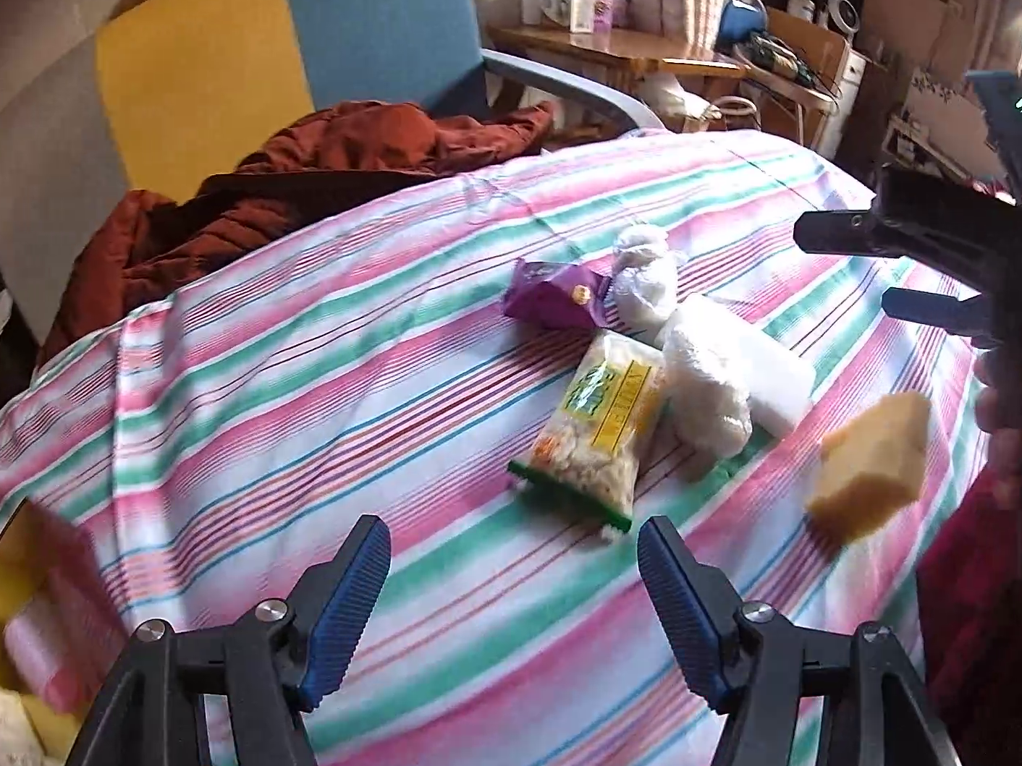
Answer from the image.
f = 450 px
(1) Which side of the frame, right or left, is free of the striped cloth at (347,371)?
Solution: Right.
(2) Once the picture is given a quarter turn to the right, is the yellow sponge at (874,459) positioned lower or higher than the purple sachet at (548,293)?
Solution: Lower.
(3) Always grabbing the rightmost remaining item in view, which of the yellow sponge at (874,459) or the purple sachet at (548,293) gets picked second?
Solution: The purple sachet.
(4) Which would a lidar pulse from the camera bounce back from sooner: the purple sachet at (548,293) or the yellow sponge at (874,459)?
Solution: The yellow sponge.
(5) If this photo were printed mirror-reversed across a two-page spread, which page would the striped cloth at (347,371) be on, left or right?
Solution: Right.
